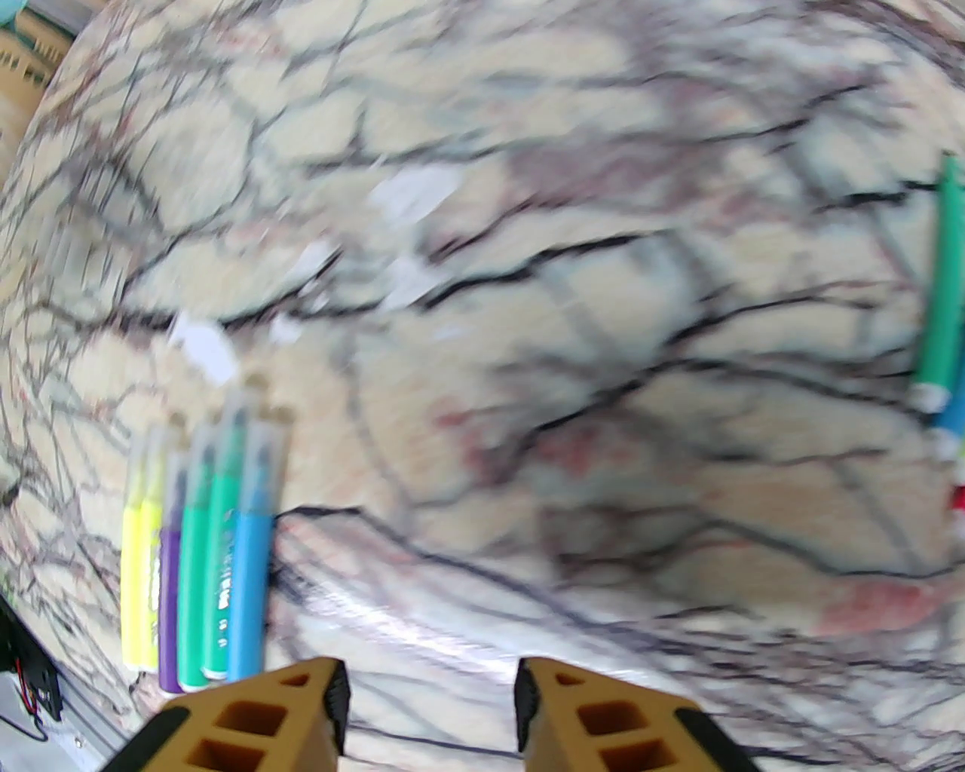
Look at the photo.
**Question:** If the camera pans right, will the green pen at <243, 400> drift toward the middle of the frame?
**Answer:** no

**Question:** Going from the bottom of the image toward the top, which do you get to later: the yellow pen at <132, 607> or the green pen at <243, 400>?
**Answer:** the green pen

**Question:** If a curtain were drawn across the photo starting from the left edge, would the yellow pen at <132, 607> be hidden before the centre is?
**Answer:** yes

